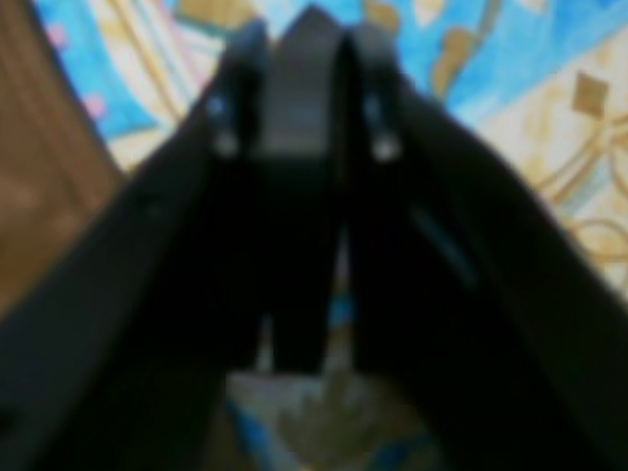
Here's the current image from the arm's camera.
Let me know the depth of point (84, 423). Report lengths in centimetres.

6.2cm

quick check: point (186, 173) or point (581, 102) closer to cam?

Point (186, 173)

Between point (89, 86) and point (559, 19), how much farther out is the latter (centimetres)?

2.3cm

Would you say point (368, 390) sits under 6cm away from the camera? Reply YES or NO.

NO

Range to point (101, 272) (centimetres)?

7.3cm

What's the as-the-crow-flies distance from point (89, 86) to point (186, 173) (centimetres)?

5.5cm

Work out how far point (84, 423) is from point (368, 390). Report lengths in centimetres.

9.0cm

